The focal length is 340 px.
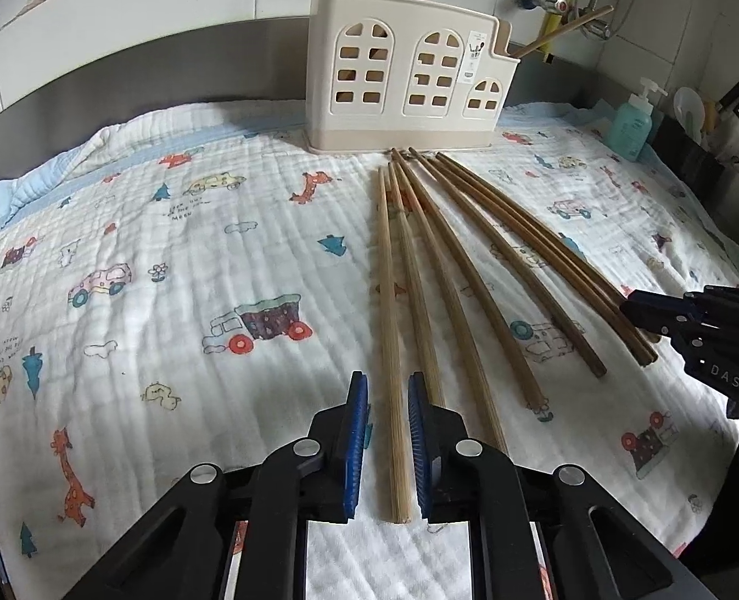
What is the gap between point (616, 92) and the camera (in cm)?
44.1

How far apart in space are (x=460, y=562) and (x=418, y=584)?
0.062 feet

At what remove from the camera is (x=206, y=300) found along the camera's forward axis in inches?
6.47

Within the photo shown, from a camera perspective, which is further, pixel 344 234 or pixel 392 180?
pixel 392 180

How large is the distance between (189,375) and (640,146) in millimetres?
679

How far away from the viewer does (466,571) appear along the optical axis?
0.096 meters

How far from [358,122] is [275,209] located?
110 millimetres

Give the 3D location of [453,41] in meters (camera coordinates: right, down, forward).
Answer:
(0.064, -0.208, 0.207)

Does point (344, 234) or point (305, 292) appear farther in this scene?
point (344, 234)

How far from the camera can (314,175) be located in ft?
0.808

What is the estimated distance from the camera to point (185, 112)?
0.874 feet

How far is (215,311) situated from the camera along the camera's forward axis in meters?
0.160

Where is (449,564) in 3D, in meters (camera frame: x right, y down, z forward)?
(0.029, 0.102, 0.098)

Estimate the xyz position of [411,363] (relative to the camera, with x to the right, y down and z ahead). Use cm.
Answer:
(1.9, 3.0, 15.6)

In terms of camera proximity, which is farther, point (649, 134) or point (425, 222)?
point (649, 134)

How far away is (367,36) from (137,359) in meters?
0.256

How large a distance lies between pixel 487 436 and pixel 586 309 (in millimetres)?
115

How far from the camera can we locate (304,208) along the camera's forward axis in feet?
0.716

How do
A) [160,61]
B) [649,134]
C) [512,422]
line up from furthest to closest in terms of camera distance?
1. [649,134]
2. [160,61]
3. [512,422]

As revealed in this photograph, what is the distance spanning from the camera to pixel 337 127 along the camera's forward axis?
25.5 cm

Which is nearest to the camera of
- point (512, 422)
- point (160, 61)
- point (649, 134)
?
point (512, 422)

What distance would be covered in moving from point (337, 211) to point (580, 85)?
61.2 cm

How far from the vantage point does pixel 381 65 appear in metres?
0.216
